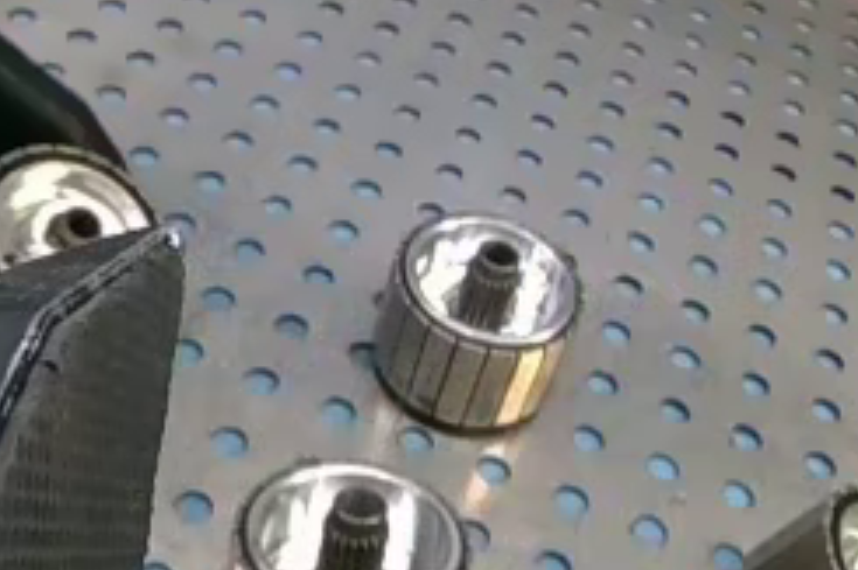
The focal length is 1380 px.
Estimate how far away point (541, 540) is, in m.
0.243
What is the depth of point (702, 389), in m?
0.280
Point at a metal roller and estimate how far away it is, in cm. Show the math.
Pixel: (481, 298)
Edges: (385, 289), (562, 355)
Span in pixels = √((562 − 385)² + (355 − 289)²) = 189 px
Physical span ≈ 3.4 cm
Depth = focal length × physical span / span in pixels = 1380 × 3.4 / 189 = 24.8 cm
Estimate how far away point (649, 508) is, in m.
0.253
